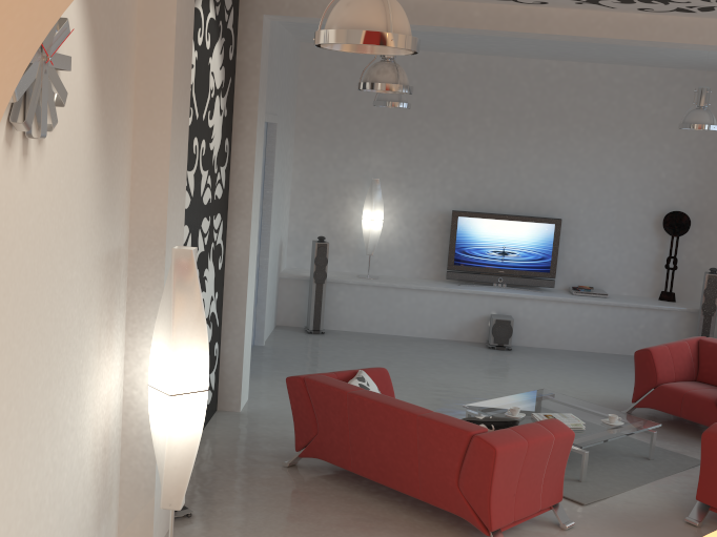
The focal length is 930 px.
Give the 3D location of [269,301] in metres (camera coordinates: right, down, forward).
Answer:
(-1.03, 0.38, 10.76)

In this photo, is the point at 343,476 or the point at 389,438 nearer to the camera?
the point at 389,438

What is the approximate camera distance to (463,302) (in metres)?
11.4

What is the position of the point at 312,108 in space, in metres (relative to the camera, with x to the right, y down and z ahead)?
(-0.58, -2.02, 11.81)

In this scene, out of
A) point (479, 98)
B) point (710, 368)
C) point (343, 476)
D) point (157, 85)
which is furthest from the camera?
point (479, 98)

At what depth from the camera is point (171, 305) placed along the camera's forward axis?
4608 mm

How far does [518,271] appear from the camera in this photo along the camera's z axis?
38.4 ft

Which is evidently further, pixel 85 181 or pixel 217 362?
pixel 217 362

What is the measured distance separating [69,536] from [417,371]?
5816 millimetres

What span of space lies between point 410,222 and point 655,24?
507cm

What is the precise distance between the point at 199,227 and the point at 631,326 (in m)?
6.58

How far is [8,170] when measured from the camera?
336cm

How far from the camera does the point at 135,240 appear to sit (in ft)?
16.1

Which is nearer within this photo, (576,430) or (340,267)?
(576,430)

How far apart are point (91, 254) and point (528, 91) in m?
8.32

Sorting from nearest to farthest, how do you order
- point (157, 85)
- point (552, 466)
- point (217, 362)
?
point (157, 85), point (552, 466), point (217, 362)

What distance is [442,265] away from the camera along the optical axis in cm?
1200

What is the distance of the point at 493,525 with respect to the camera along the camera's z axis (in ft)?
18.1

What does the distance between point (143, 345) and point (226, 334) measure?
285 cm

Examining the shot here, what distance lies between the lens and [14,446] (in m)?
3.60

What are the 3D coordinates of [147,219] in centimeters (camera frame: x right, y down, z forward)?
(-111, -26, 490)

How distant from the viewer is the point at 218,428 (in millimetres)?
7463

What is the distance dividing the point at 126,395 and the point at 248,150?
10.1ft
